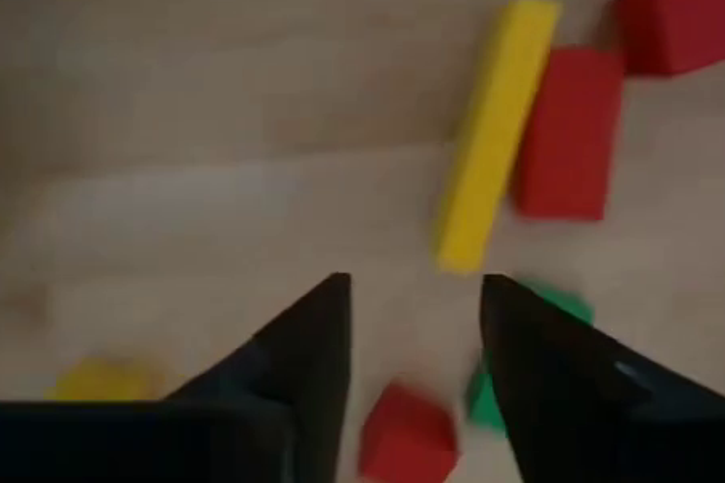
Input: After mirroring the image left-to-right, which would appear higher, the long red block at (562, 177) or the yellow rectangular toy block at (518, 47)?
Output: the yellow rectangular toy block
Input: To line up the gripper with the long red block at (562, 177), which way, right or left, should the gripper be moved in the camera's view?
Output: right
